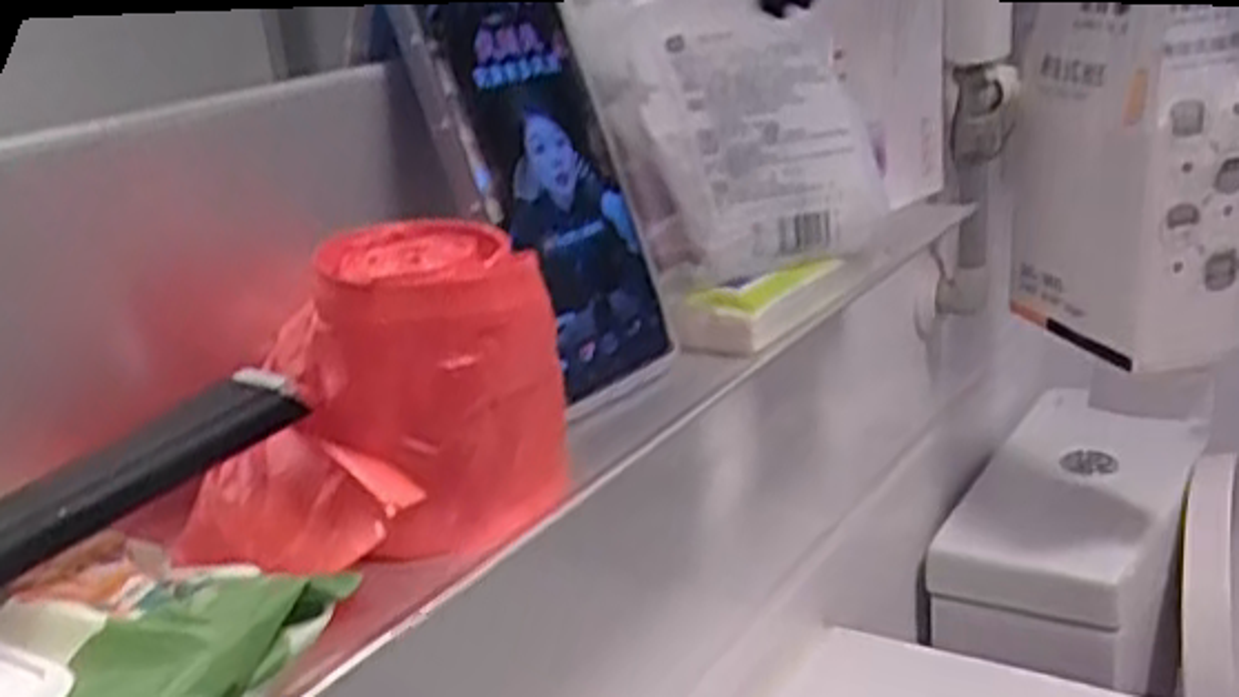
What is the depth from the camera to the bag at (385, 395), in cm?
36.4
